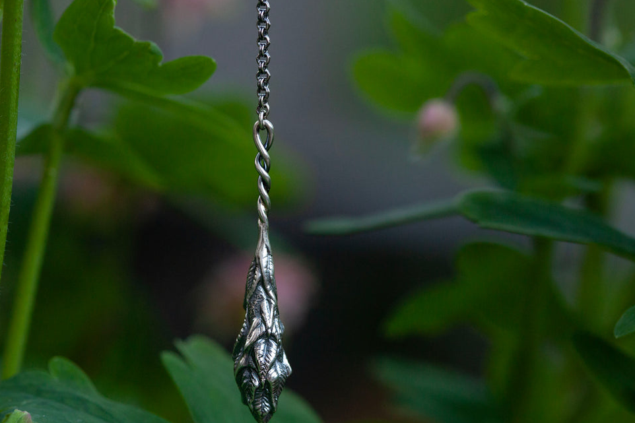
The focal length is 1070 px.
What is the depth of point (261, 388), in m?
0.163
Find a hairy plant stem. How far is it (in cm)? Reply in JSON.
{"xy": [522, 389], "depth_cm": 22.9}
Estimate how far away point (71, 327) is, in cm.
35.7
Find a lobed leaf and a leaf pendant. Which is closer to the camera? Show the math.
Lobed leaf: pixel (474, 295), depth ≈ 23.9 cm
Leaf pendant: pixel (260, 338), depth ≈ 16.3 cm
Comparison: 16.3 < 23.9
Closer to the camera: leaf pendant
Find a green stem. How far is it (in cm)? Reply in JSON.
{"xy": [39, 237], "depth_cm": 19.0}
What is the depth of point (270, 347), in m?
0.162
